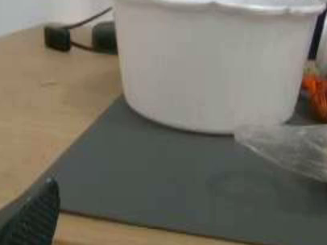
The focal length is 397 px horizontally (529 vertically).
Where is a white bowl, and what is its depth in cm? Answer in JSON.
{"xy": [211, 55], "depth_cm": 33.5}
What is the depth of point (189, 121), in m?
0.36
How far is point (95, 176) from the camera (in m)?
0.29
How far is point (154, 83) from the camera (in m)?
0.36
